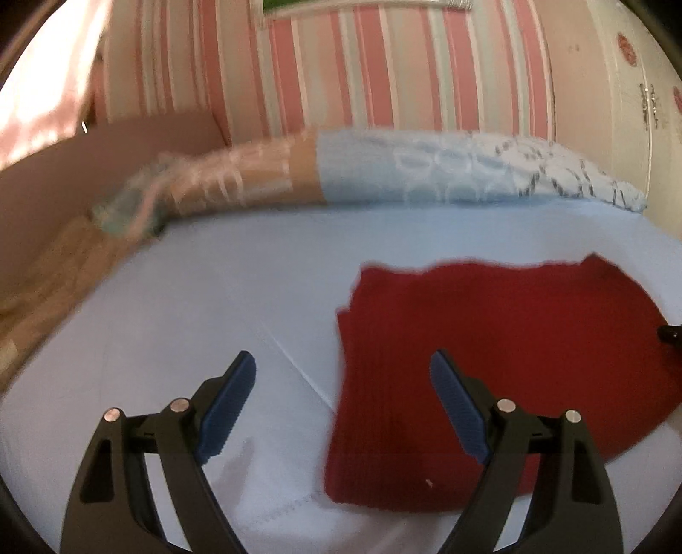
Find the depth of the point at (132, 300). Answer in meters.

0.38 m.

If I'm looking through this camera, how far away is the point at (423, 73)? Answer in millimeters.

1114 mm.

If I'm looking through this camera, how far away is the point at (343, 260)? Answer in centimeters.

40 cm.

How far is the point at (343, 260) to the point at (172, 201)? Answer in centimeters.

71 cm.

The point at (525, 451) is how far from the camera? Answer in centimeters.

5 cm.

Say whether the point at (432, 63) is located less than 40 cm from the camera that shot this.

No.

